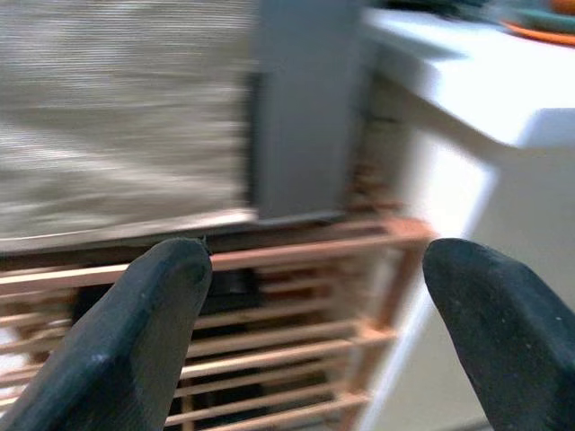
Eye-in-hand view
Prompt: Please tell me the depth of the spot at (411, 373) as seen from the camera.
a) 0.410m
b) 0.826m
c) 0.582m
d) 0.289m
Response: c

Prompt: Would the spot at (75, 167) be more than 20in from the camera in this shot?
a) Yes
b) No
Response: b

